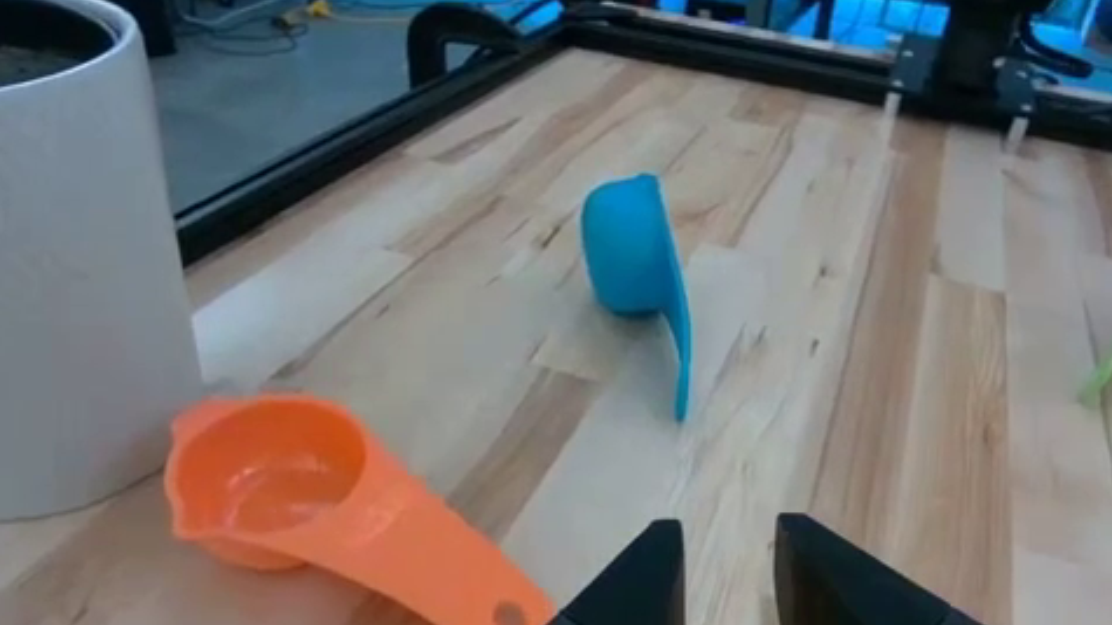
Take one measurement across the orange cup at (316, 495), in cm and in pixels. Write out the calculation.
Physical size ≈ 12.0 cm
Edge pixels: (174, 441), (522, 574)
Size in the image = √((522 − 174)² + (574 − 441)²) = 373 px
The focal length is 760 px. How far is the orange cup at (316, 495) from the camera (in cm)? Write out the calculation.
Distance = focal length × physical size / size in the image = 760 × 12.0 / 373 = 24.5 cm
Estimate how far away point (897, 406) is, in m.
0.347
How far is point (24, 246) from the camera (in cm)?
20.7
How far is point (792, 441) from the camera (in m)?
0.322
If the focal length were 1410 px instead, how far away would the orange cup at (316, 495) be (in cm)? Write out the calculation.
Distance = focal length × physical size / size in the image = 1410 × 12.0 / 373 = 45.4 cm
